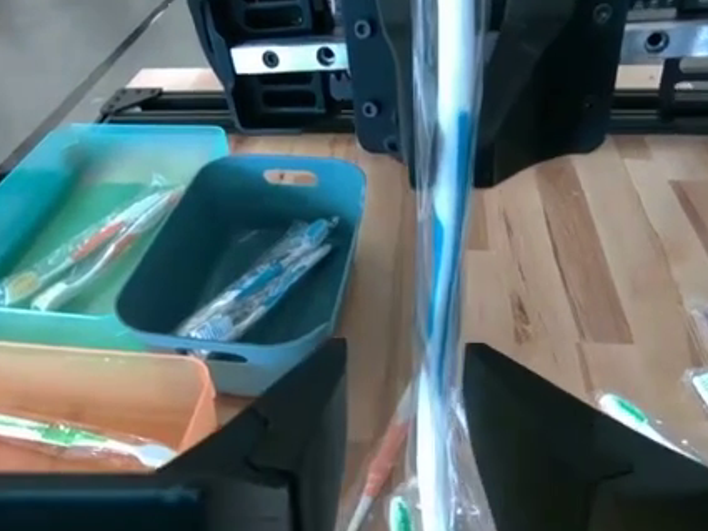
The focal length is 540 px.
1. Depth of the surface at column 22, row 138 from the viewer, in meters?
It's 2.492 meters away.
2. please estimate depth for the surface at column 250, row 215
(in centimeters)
The depth is 50.3 centimeters.
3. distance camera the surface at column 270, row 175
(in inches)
18.8 inches, roughly.
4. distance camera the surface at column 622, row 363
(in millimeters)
Looks like 387 millimeters.
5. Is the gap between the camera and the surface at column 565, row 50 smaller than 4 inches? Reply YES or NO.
NO.
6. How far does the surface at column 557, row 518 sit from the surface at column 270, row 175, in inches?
Estimated: 17.3 inches.
